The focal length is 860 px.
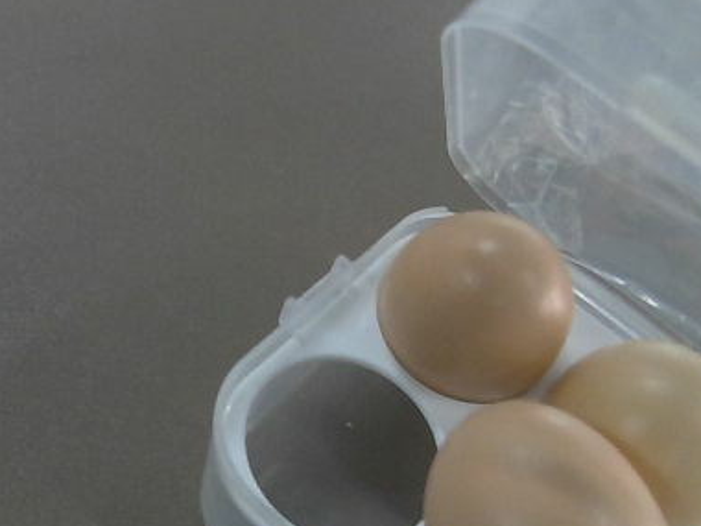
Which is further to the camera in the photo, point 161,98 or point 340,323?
point 161,98

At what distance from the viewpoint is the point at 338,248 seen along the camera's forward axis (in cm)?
25.1

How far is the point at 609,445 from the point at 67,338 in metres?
0.128

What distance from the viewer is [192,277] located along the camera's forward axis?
23.0 centimetres

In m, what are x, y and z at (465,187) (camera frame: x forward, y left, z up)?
(0.283, -0.037, 0.025)

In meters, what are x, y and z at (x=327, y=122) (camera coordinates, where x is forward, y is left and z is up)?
(0.283, 0.008, 0.046)

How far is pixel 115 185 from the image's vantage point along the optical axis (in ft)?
0.792

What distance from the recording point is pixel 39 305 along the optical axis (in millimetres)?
212

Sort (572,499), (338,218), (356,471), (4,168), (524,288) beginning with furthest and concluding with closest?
(338,218) > (4,168) > (356,471) > (524,288) > (572,499)

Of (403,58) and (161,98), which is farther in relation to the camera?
(403,58)

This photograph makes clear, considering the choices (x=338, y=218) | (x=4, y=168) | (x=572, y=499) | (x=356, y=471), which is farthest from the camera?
(x=338, y=218)

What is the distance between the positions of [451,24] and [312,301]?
0.180m

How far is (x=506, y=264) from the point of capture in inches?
7.11

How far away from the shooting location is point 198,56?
284mm

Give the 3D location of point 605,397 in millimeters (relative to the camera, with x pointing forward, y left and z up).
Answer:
(175, -51, -27)

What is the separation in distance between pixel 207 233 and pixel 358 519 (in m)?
0.091

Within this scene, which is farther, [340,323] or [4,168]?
[4,168]

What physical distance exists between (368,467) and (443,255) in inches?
2.35

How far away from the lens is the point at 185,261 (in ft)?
0.764

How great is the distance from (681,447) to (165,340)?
122 millimetres

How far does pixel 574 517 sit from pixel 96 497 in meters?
0.104

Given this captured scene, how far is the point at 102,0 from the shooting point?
0.944 feet

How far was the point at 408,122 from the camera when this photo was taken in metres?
0.294
